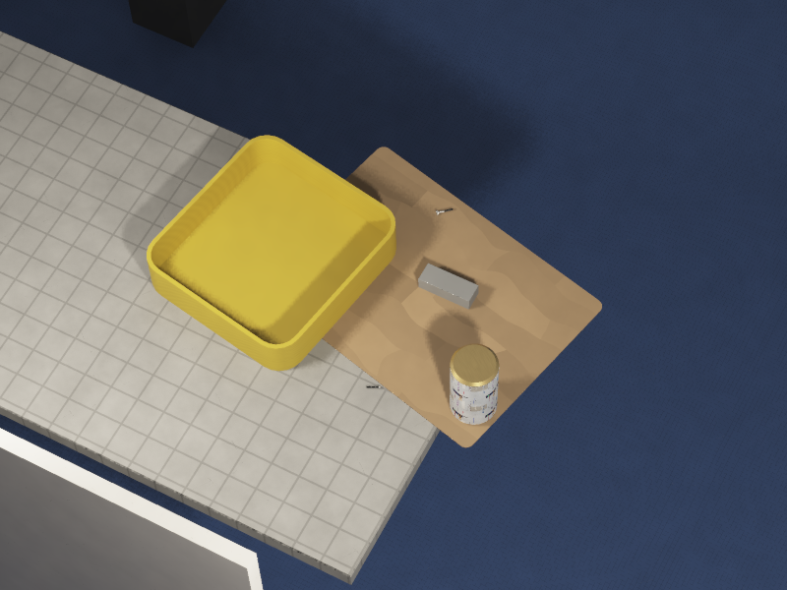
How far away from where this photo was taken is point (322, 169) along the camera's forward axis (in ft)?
10.212

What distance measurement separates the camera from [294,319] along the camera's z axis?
3061 millimetres

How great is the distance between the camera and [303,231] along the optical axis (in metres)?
3.134

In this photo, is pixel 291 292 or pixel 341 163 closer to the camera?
pixel 291 292

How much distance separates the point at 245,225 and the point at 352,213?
158 millimetres

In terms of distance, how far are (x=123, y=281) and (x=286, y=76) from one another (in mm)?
1415

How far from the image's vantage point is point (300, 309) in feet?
10.068

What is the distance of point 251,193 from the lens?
10.399 feet

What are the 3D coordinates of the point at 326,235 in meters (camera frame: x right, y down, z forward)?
(-0.098, -0.087, 3.130)

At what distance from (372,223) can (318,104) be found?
1303mm

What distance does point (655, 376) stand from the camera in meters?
4.071

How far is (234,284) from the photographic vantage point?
3091mm

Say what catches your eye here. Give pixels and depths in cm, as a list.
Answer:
- bin (272, 252): 311.8 cm

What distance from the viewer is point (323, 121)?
4380 millimetres

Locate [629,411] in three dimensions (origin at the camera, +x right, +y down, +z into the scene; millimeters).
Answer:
(443, 219, 4034)

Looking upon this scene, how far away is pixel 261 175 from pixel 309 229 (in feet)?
0.395

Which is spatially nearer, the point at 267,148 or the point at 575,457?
the point at 267,148

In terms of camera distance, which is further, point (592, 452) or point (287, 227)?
point (592, 452)
